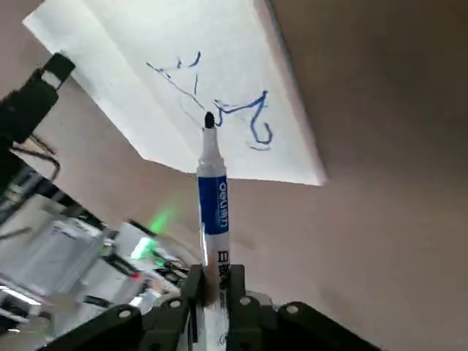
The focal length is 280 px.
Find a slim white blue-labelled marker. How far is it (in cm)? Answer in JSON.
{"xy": [212, 168], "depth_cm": 12.3}
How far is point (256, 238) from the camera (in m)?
0.456
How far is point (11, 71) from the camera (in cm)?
44.5
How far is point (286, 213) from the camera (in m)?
0.340
